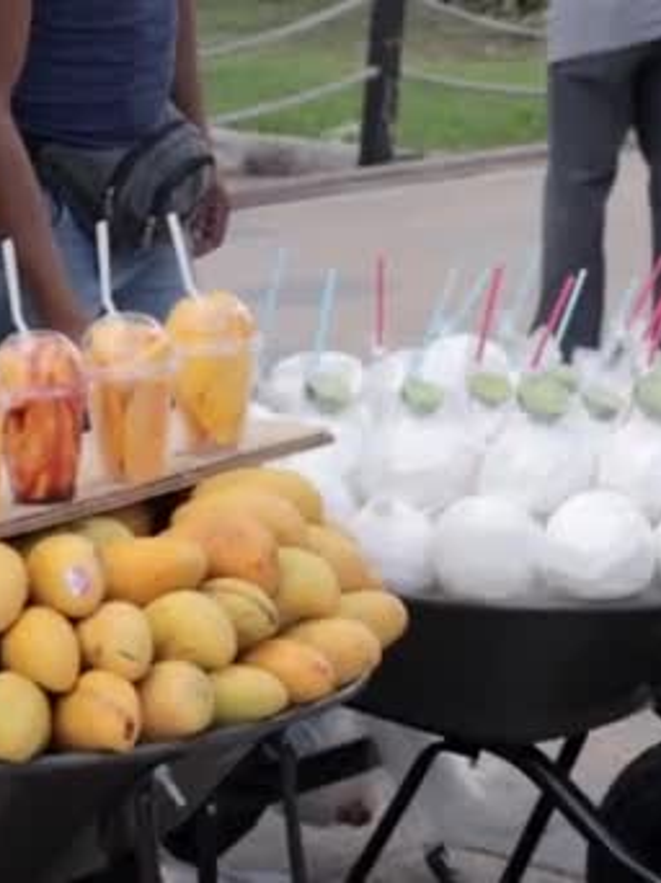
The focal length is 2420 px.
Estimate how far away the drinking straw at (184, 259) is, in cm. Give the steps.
Opposite edges: (171, 211), (193, 296)
Physical size ≈ 11.0 cm
Apparent size = sqrt((193 - 171)^2 + (296 - 211)^2) = 88 px
Depth = focal length * physical size / apparent size = 2420 * 11.0 / 88 = 302.5 cm
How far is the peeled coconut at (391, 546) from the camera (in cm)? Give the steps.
Opposite edges: (397, 499), (397, 592)
Physical size ≈ 11.1 cm
Apparent size = 592 - 499 = 93 px
Depth = focal length * physical size / apparent size = 2420 * 11.1 / 93 = 288.8 cm
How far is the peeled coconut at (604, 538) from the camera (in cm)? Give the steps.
Opposite edges: (539, 546), (656, 546)
Physical size ≈ 13.6 cm
Apparent size = 656 - 539 = 117 px
Depth = focal length * physical size / apparent size = 2420 * 13.6 / 117 = 281.3 cm
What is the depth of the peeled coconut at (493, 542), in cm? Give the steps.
Opposite edges: (433, 547), (538, 547)
Physical size ≈ 12.4 cm
Apparent size = 538 - 433 = 105 px
Depth = focal length * physical size / apparent size = 2420 * 12.4 / 105 = 285.8 cm
